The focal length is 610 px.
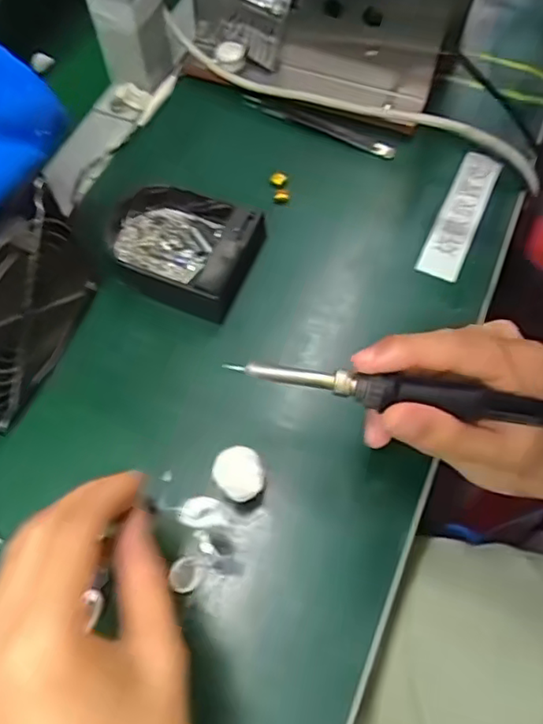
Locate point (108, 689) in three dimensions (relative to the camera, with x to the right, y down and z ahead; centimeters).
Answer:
(-5.4, 10.6, 21.0)

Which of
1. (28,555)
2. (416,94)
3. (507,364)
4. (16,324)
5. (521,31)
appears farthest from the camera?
(521,31)

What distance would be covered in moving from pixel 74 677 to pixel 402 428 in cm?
16.0

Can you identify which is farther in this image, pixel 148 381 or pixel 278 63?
pixel 278 63

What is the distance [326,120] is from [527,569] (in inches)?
14.67

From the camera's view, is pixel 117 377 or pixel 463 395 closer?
pixel 463 395

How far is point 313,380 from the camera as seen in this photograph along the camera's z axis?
0.986 feet

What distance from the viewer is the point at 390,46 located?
0.470 meters

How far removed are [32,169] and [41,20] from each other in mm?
263

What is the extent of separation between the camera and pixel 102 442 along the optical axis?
379mm

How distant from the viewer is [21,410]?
364mm

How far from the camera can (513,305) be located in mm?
712

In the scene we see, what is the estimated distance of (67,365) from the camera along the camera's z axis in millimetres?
373

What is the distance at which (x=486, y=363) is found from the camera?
0.954 ft

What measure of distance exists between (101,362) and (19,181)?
0.129m

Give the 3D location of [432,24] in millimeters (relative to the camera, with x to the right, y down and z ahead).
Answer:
(112, -234, 409)

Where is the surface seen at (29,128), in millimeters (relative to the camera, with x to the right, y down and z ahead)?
(-128, -123, 299)

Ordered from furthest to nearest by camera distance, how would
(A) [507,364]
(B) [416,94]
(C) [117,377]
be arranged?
(B) [416,94] → (C) [117,377] → (A) [507,364]

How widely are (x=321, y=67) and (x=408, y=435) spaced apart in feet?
1.091

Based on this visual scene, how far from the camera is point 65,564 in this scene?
0.700 feet

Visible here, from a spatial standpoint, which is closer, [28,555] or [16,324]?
[28,555]

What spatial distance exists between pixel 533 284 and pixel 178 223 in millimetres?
459

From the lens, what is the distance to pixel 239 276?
0.422m
